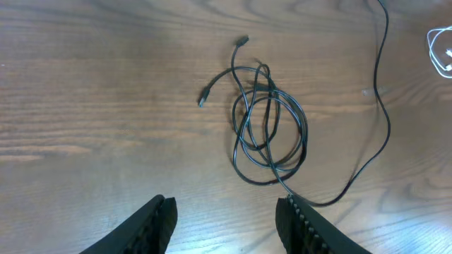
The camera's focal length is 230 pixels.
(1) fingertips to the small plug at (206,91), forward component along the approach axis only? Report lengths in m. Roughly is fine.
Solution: About 0.32 meters.
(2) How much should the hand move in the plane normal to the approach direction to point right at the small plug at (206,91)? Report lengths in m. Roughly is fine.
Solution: Left by 0.04 meters; down by 0.05 meters.
